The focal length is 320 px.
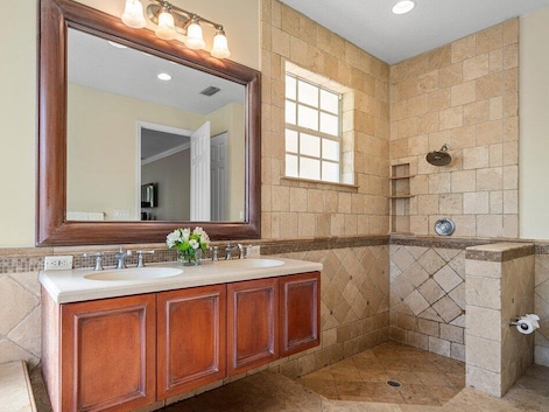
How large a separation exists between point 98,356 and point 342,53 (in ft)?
9.70

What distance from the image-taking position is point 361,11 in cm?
263

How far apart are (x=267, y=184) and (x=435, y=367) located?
2041 millimetres

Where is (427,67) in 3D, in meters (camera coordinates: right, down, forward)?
(1.45, -1.32, 3.27)

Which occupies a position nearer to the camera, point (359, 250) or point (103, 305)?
point (103, 305)

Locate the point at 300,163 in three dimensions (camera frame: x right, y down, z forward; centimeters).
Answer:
(21, -35, 275)

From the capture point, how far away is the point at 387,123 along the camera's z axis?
348 centimetres

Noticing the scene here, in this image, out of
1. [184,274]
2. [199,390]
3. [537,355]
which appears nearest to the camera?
[184,274]

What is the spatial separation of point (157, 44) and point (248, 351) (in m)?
1.75

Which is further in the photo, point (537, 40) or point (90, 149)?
point (537, 40)

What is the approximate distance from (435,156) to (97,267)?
112 inches

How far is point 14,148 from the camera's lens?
56.0 inches

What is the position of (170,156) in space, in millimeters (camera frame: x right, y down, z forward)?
(-632, -292, 1921)

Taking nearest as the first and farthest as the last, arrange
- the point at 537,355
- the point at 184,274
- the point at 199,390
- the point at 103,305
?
the point at 103,305
the point at 184,274
the point at 199,390
the point at 537,355

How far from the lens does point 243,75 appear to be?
2.23 metres

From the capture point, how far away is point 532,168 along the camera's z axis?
2684 mm

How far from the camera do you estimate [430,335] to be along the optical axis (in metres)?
3.02

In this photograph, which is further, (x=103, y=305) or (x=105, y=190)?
(x=105, y=190)

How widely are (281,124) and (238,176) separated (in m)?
0.59

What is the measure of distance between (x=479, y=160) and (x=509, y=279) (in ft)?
3.68

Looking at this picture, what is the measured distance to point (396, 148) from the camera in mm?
3442

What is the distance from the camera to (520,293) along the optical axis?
7.94 feet

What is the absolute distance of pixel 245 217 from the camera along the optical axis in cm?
221
